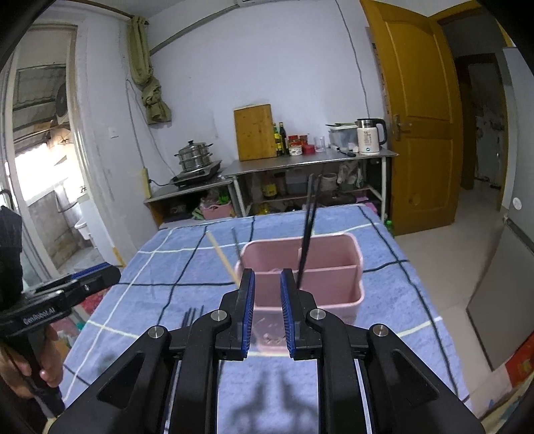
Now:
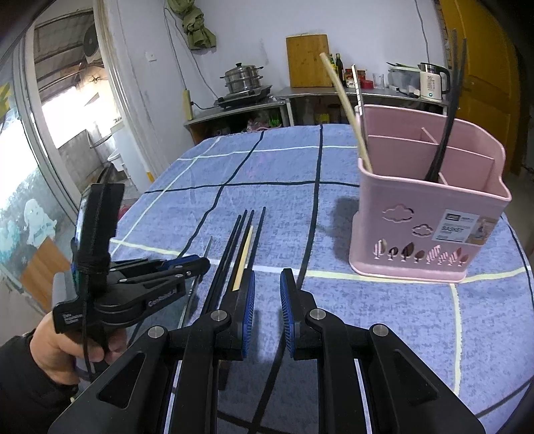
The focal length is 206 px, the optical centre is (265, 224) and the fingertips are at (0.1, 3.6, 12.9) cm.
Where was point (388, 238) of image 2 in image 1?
[270, 333]
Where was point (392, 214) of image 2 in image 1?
[266, 322]
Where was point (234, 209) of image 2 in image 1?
[182, 306]
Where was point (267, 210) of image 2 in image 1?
[204, 308]
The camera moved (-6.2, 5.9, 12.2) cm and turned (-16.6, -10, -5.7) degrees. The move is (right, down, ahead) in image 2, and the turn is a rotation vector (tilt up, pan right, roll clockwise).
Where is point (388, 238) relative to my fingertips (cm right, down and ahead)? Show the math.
In image 1: (270, 333)
Lens distortion: too large to triangulate
Depth by eye ≈ 15.0 cm
Right of the camera ≈ 10.3 cm
Down from the camera ≈ 1.1 cm
From the fingertips = (right, down, depth) - fingertips = (10.3, 1.1, 15.0) - (0.1, 3.6, 12.9) = (10.2, -2.5, 2.1) cm
Would the fingertips close on that exact spot? no
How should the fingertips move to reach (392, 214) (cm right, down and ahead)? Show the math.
In image 1: (266, 322)
Lens distortion: too large to triangulate
Depth by eye ≈ 13.2 cm
Right of the camera ≈ 9.5 cm
Down from the camera ≈ -0.8 cm
From the fingertips = (right, down, depth) - fingertips = (9.5, -0.8, 13.2) - (0.1, 3.6, 12.9) = (9.4, -4.4, 0.3) cm
Would the fingertips close on that exact spot? no
